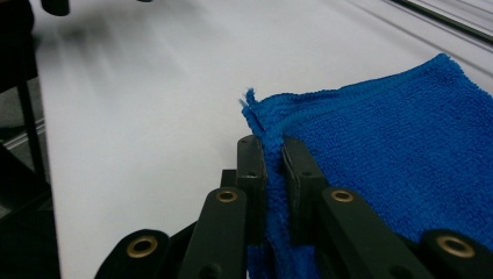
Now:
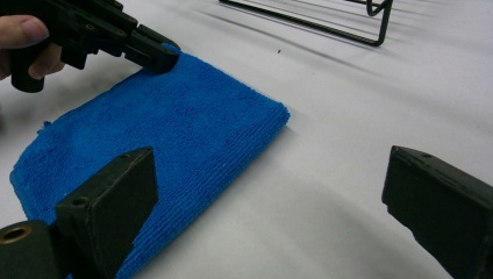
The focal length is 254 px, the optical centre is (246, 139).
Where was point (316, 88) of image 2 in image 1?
out of view
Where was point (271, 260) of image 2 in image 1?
out of view
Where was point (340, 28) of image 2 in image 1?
out of view
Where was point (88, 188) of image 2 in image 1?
on the gripper
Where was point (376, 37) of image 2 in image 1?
out of view
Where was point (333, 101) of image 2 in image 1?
out of view
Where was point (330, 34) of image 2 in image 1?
out of view
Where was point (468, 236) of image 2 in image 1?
on the gripper
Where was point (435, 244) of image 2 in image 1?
on the gripper
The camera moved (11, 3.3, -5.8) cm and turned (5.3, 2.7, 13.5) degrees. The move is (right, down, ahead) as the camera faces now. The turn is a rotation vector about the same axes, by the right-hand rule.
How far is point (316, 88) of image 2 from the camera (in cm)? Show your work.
In image 1: out of view, so can't triangulate
Depth ~ 18.2 cm
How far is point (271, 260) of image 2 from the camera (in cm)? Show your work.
In image 1: out of view, so can't triangulate
Depth ~ 12.5 cm
